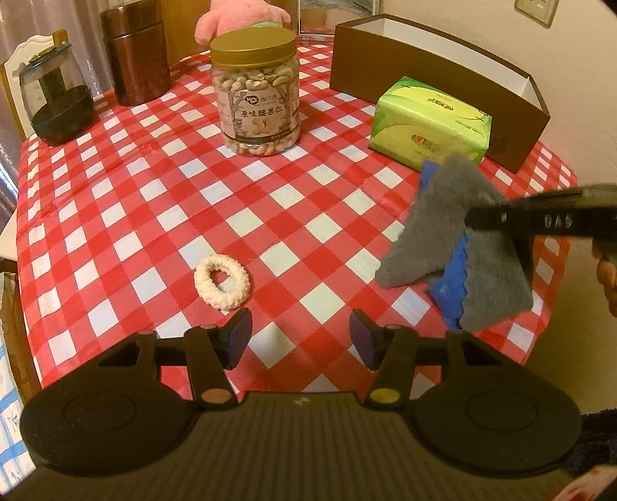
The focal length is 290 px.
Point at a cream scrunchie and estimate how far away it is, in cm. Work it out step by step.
Position in the image: (219, 300)
Endpoints: (203, 300), (239, 264)
Size in the image = √((239 − 203)² + (300 − 264)²) = 51 px
Physical size ≈ 4.1 cm
Distance from the camera = focal length × physical size / size in the image = 290 × 4.1 / 51 = 23.3 cm
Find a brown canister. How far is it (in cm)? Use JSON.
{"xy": [134, 32], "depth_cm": 30.7}
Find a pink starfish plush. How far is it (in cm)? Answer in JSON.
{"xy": [226, 16], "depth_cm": 41.1}
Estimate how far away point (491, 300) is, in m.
0.188
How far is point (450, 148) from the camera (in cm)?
27.2
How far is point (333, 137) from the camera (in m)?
0.358
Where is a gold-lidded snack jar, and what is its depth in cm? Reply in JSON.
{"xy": [255, 70], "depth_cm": 24.4}
